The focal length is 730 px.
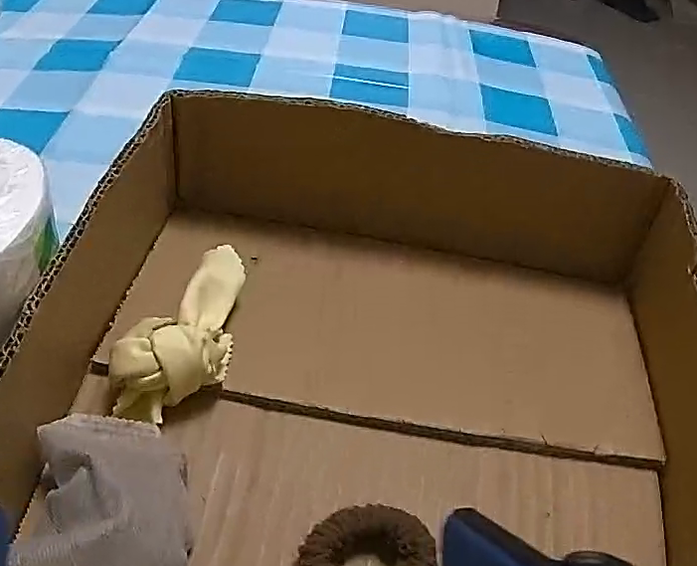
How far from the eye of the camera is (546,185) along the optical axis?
0.350 meters

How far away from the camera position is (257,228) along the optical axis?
14.78 inches

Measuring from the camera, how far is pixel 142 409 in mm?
270

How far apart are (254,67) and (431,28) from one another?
0.602 feet

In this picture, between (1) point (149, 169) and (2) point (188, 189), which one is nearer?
(1) point (149, 169)

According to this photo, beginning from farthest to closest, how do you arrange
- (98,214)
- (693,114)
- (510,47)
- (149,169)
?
1. (693,114)
2. (510,47)
3. (149,169)
4. (98,214)

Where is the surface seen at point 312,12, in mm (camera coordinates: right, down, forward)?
(-25, -238, 622)

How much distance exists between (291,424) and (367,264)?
0.105 meters

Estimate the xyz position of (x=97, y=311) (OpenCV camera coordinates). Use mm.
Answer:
(-102, 11, 292)

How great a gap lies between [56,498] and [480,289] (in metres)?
0.221

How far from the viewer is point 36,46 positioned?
53.7cm

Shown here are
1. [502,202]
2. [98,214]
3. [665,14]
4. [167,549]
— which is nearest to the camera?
[167,549]

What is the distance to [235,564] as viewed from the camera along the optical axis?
0.243 m

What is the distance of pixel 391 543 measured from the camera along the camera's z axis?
24.5cm

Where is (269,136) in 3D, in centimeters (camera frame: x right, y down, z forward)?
(-3.6, -7.0, 35.1)

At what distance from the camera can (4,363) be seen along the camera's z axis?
21.9cm

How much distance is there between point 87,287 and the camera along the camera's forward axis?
279 mm

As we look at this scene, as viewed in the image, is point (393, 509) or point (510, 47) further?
point (510, 47)

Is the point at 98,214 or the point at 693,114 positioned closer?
the point at 98,214

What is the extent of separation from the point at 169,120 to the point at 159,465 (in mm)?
175

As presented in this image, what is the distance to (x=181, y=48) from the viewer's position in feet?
1.796

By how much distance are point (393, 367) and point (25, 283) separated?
156mm

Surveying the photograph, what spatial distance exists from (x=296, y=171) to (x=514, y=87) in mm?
276
